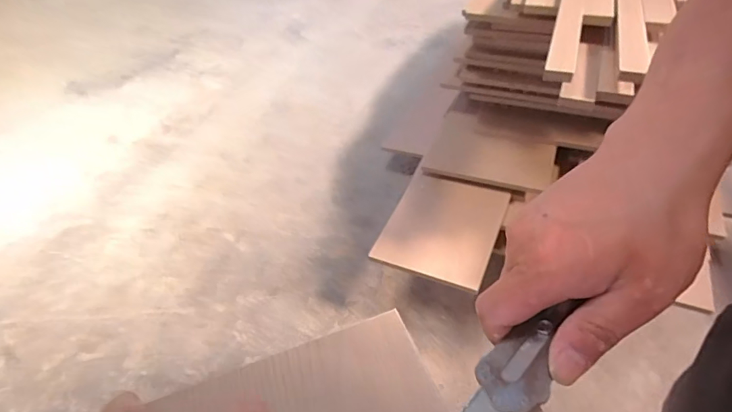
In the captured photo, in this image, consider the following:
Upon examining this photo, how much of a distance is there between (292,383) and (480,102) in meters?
1.25

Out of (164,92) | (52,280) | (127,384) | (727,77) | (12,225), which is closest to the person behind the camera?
(727,77)

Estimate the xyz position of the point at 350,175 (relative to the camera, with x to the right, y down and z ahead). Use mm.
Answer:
(-59, -117, 1685)

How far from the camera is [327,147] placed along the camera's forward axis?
187.2cm

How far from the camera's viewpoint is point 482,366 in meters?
0.22

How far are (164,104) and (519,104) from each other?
5.191 feet

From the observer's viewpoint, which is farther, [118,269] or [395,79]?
[395,79]

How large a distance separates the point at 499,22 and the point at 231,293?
106.9 centimetres

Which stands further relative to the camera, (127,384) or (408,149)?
(408,149)

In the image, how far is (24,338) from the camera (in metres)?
1.24

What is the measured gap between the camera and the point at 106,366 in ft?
3.88

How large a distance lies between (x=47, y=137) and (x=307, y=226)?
1301 millimetres

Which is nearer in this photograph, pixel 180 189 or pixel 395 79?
pixel 180 189

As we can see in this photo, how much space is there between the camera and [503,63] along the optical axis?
4.214ft

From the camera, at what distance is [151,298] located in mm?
1333

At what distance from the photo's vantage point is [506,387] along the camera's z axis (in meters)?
0.21

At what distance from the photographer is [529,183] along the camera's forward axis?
4.090 feet

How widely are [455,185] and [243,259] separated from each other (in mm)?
726

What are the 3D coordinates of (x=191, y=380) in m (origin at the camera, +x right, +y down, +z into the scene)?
(-0.457, 0.457, 1.152)

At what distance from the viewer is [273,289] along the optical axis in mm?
1356

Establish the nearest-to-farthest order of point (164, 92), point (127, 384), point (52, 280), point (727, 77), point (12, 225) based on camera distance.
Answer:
point (727, 77) → point (127, 384) → point (52, 280) → point (12, 225) → point (164, 92)

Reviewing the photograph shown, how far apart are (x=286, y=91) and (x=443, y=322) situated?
147.8 centimetres

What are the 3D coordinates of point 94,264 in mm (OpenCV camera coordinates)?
(-880, 189, 1429)
